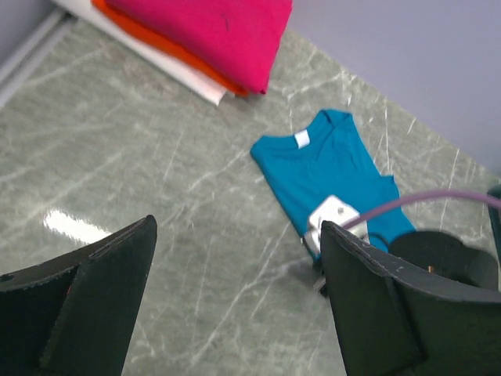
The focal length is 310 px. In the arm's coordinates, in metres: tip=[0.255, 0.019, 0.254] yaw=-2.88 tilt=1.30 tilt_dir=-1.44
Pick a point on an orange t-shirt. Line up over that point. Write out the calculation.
Orange t-shirt: pixel (133, 27)
Spot straight below the gripper: (152, 275)
Gap right in the image ≈ -0.073 m
Gap up in the image ≈ 0.306 m
Image right, in the arm's axes = (cos(yaw), sin(yaw)) = (cos(-2.88), sin(-2.88)) = (-0.966, -0.259)
Image up, in the arm's axes = (-sin(yaw), cos(yaw)) = (0.259, -0.966)
Move = gap right × image right + gap up × image up = -0.073 × (-0.966, -0.259) + 0.306 × (0.259, -0.966) = (0.150, -0.277) m
Goal = tip + move = (0.255, 0.019) + (0.150, -0.277) = (0.405, -0.258) m
Length of the move = √(0.150² + (-0.277)²) = 0.315 m
Already lined up (within 0.02 m)? 0.315 ≥ 0.02, so no
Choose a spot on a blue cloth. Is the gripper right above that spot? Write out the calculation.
Blue cloth: pixel (334, 164)
Spot straight below the gripper: (152, 275)
Gap right in the image ≈ 0.275 m
Gap up in the image ≈ 0.201 m
Image right, in the arm's axes = (cos(yaw), sin(yaw)) = (cos(-2.88), sin(-2.88)) = (-0.966, -0.259)
Image up, in the arm's axes = (-sin(yaw), cos(yaw)) = (0.259, -0.966)
Move = gap right × image right + gap up × image up = 0.275 × (-0.966, -0.259) + 0.201 × (0.259, -0.966) = (-0.214, -0.265) m
Goal = tip + move = (0.255, 0.019) + (-0.214, -0.265) = (0.041, -0.246) m
Length of the move = √((-0.214)² + (-0.265)²) = 0.341 m
Lined up (within 0.02 m)? 0.341 ≥ 0.02, so no
